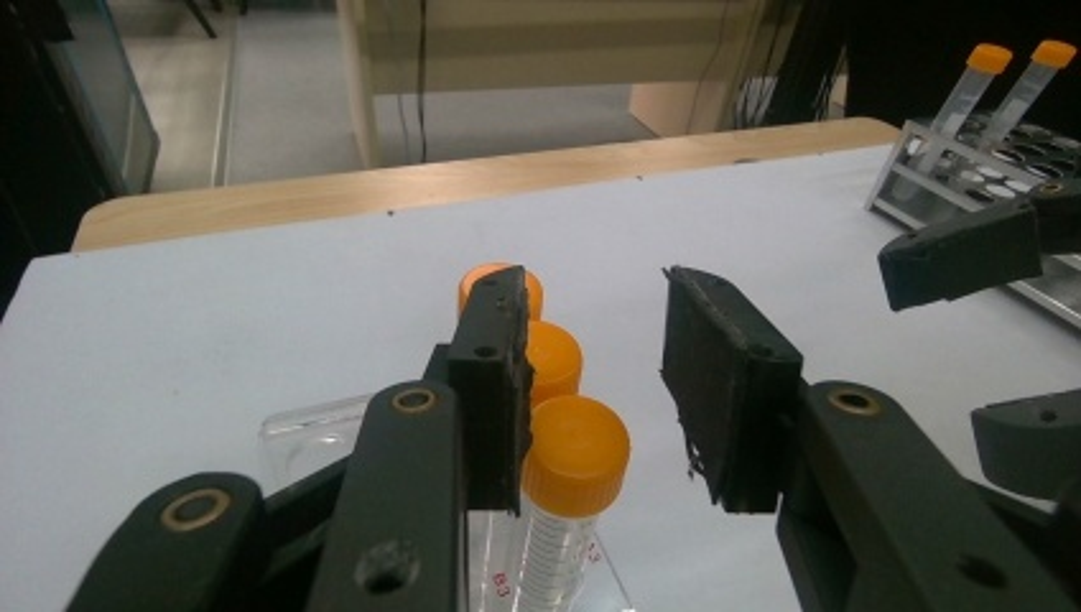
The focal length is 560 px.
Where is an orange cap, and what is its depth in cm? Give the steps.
Location: (580, 452)
Edges: (565, 516), (588, 399)
Size in pixels = sqrt((588 - 565)^2 + (516 - 399)^2) = 119 px
Physical size ≈ 2.2 cm
Depth = focal length * physical size / size in pixels = 560 * 2.2 / 119 = 10.4 cm
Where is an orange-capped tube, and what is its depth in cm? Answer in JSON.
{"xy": [554, 350], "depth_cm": 11.9}
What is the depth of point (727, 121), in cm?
184.3
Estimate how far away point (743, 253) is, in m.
0.378
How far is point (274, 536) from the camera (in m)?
0.061
